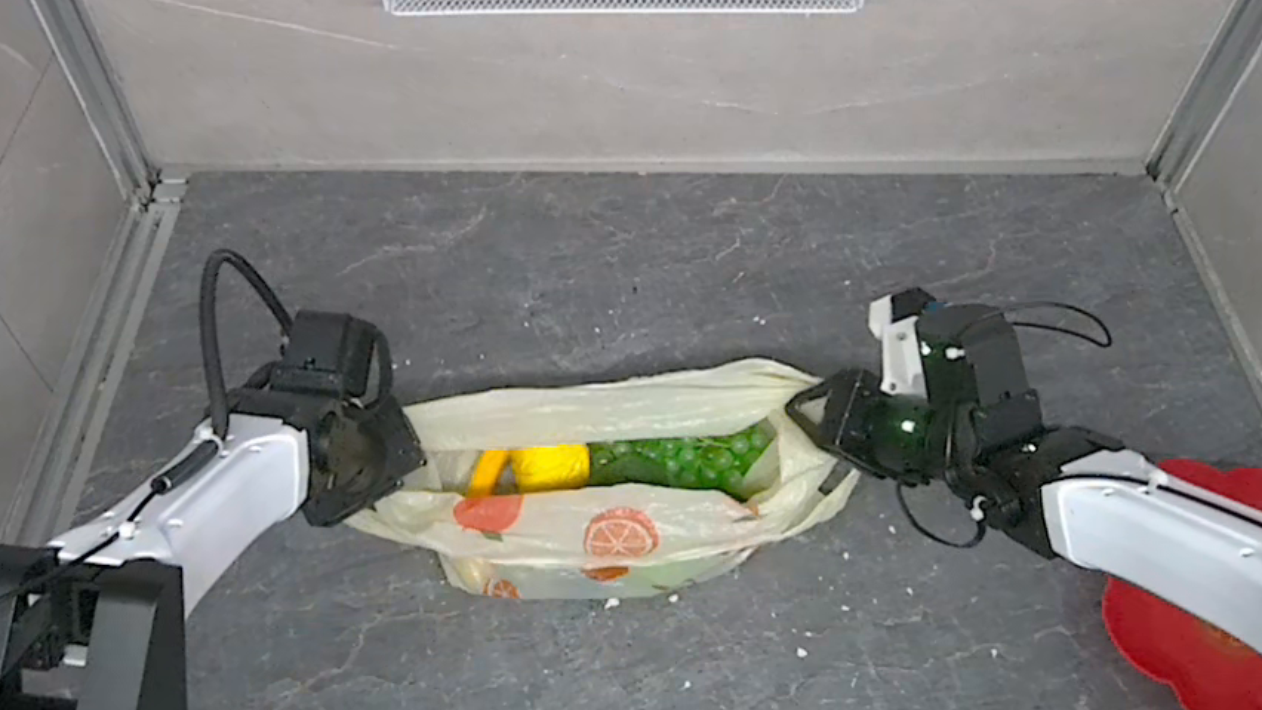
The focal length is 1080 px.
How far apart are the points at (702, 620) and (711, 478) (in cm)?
12.2
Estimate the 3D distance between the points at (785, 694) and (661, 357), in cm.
34.0
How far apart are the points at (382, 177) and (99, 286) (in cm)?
33.3
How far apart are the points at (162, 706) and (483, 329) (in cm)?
63.7
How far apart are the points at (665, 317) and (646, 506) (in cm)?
30.6
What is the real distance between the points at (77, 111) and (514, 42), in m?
0.473
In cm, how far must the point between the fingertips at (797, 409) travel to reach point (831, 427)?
10.5
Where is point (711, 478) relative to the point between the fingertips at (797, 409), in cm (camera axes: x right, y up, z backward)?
-6.8, -6.7, -4.8
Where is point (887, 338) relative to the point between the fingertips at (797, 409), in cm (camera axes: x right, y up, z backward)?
6.0, 6.4, 6.1
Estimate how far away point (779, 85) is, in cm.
118.0
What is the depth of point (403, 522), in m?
0.865
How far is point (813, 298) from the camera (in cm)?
112.1
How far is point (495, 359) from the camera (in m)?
1.074
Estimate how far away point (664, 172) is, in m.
1.236
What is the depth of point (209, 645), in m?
0.886
